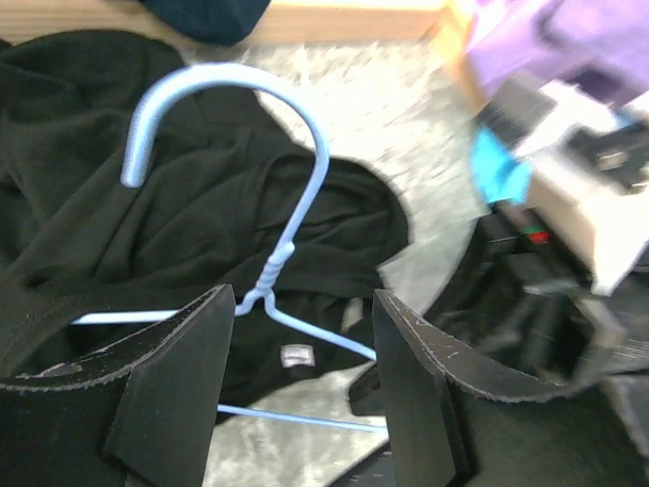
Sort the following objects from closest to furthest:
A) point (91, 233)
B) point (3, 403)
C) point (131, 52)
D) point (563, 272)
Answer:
point (3, 403) < point (563, 272) < point (91, 233) < point (131, 52)

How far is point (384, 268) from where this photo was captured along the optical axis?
380 millimetres

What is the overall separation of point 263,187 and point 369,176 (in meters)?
0.099

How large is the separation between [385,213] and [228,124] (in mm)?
146

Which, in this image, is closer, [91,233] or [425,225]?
[91,233]

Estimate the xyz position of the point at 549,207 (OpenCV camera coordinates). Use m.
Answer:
(0.094, -0.015, 0.175)

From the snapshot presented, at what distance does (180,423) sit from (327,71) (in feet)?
1.308

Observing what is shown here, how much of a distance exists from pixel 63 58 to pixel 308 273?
22.4 cm

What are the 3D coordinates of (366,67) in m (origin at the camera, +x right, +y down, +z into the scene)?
(0.045, -0.192, 0.455)

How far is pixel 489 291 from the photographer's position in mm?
178

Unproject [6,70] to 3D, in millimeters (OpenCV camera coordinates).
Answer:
(-200, -109, 258)

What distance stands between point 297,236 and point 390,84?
236mm

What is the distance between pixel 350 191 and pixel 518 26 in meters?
0.259

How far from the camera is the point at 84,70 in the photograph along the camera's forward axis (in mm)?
288

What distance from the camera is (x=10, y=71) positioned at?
0.852ft

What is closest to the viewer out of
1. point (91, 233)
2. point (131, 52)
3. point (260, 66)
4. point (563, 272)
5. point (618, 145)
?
point (618, 145)

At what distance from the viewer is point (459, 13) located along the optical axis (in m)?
0.481

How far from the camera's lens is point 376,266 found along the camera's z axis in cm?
33.7

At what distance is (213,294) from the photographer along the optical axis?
0.131 m

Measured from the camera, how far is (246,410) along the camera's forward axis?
283 mm

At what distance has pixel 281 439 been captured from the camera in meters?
0.293

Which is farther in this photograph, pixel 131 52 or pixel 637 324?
pixel 131 52
